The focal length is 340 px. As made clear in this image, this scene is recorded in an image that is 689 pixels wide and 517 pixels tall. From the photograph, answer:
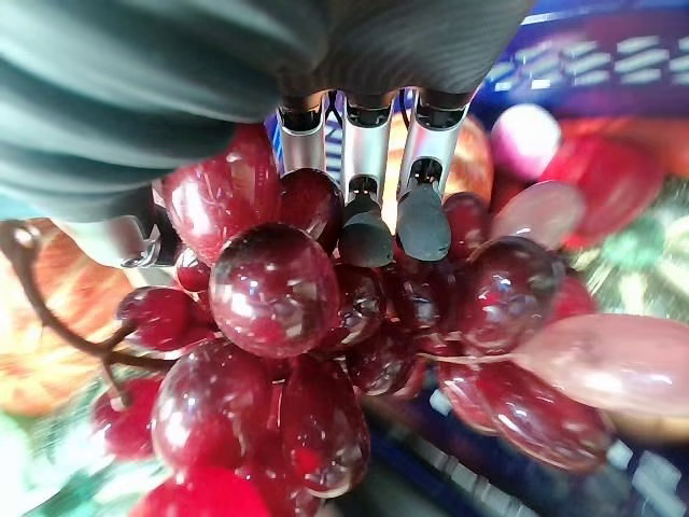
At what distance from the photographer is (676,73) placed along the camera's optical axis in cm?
18.1

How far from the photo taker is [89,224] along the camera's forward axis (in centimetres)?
7.0

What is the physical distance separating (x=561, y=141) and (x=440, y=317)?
25.7 centimetres

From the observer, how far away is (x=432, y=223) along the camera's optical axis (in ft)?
0.313

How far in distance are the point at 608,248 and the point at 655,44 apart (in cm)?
15.1

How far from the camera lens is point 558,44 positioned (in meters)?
0.196

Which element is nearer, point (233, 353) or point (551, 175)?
point (233, 353)

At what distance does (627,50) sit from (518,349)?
0.661 ft

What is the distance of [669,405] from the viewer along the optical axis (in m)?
0.090

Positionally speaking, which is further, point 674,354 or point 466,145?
point 466,145

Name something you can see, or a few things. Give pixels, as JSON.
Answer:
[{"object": "red grapes", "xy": [279, 302]}]

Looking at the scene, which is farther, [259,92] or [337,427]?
[337,427]

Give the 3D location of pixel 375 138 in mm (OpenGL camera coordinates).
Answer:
(16, 45, -114)

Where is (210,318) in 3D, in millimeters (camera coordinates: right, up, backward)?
(-37, -14, -109)

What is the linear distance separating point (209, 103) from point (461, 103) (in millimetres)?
76

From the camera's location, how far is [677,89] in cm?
19.2

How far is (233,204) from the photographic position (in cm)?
6.9

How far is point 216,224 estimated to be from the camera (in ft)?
0.232
